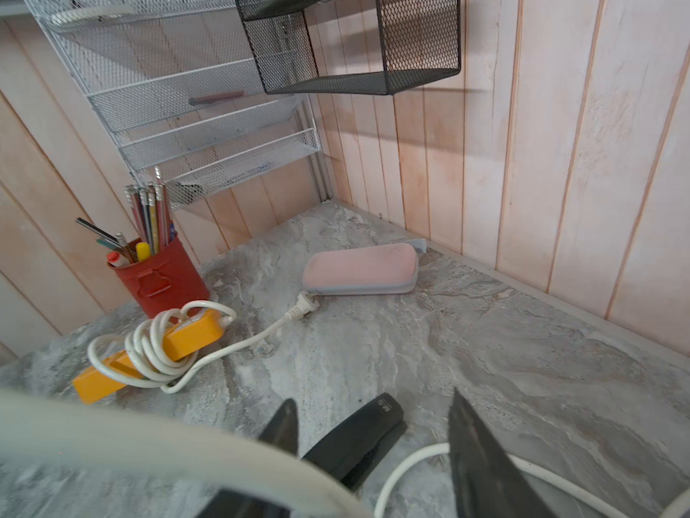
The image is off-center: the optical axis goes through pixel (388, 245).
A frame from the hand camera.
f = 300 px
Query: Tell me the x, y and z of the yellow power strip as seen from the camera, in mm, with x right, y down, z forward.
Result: (-220, 104, 378)
